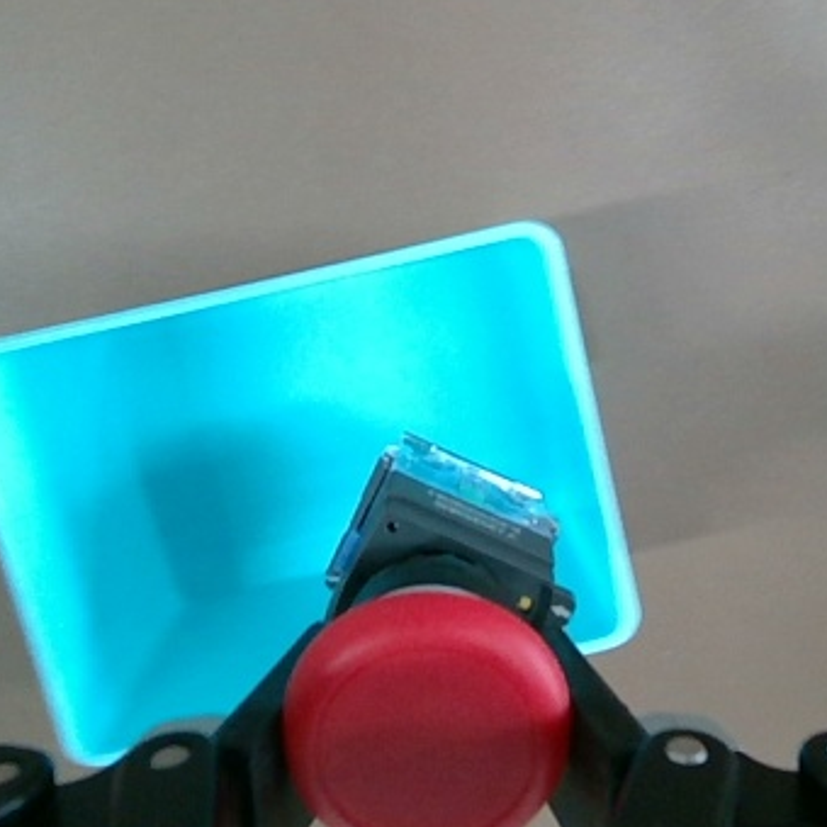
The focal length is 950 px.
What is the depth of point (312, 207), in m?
0.284
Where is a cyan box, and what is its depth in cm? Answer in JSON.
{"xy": [79, 448], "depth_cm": 27.1}
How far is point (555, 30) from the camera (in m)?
0.280
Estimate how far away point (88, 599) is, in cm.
25.4
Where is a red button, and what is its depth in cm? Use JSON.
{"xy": [431, 723], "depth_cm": 12.8}
